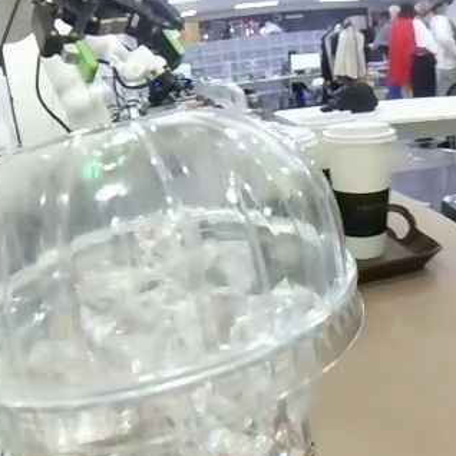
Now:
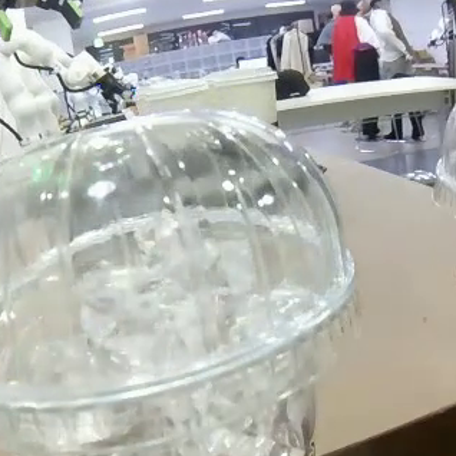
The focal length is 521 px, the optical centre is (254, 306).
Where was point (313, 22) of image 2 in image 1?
[366, 19]
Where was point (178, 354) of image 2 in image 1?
moved
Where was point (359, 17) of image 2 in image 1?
[417, 21]
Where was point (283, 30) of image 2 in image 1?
[338, 28]
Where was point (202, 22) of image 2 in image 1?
[255, 12]
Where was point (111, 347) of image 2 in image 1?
moved
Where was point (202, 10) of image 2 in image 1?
[256, 1]
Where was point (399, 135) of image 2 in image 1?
[453, 144]
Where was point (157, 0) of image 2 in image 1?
out of view
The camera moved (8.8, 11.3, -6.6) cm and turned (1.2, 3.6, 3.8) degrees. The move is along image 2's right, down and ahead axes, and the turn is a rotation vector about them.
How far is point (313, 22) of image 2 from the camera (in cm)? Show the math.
Same point in image 1: (366, 19)
Lens distortion: too large to triangulate
Depth ≈ 575.2 cm
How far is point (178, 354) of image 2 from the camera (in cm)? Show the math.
Same point in image 1: it moved, so can't triangulate
Depth ≈ 8.7 cm
